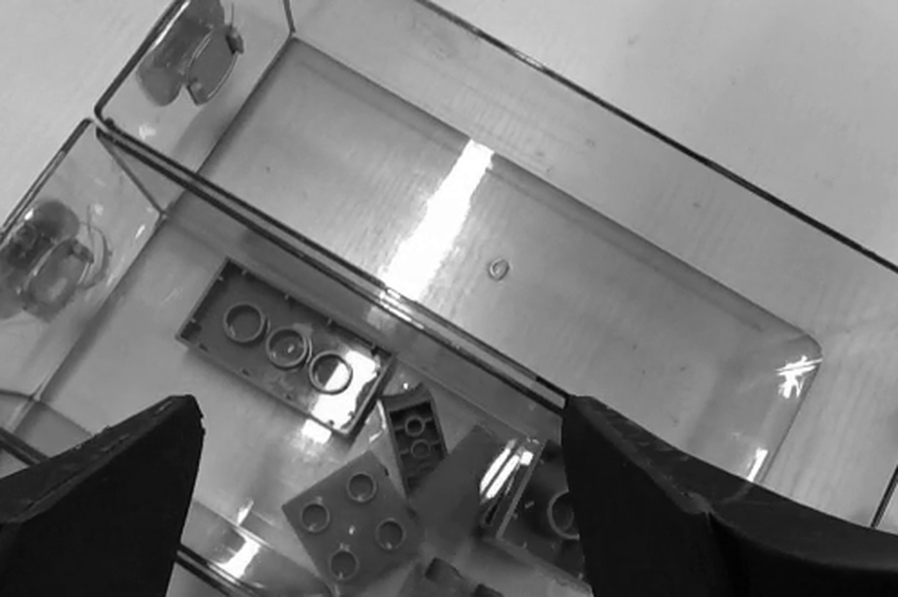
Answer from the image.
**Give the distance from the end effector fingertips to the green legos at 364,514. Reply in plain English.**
7.0 centimeters from the fingertips.

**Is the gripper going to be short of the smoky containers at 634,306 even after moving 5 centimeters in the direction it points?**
yes

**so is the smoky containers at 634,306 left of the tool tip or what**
no

